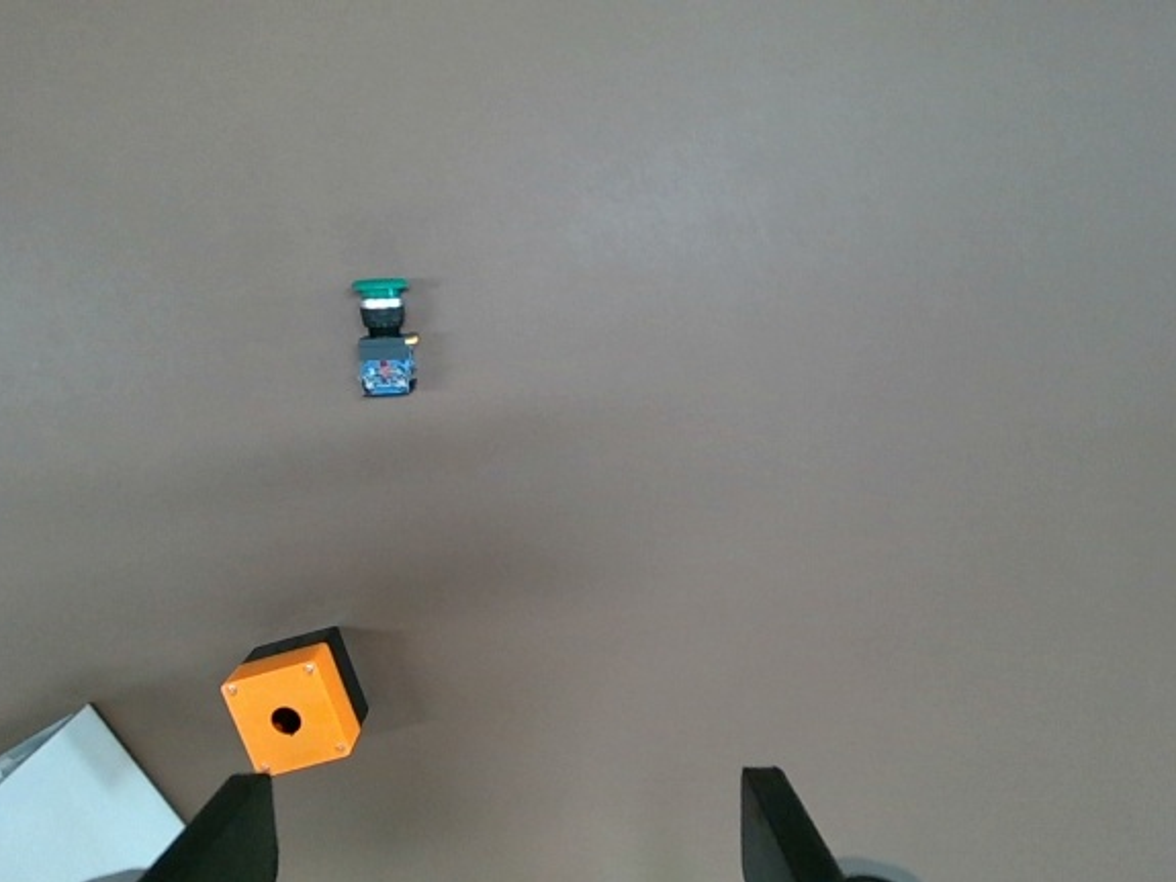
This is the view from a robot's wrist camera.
what depth is the orange box at (295, 700) at
(in m) Just the number. 0.560
Planning a pinch grasp on the orange box at (295, 700): how wide is it (m)? Just the number. 0.089
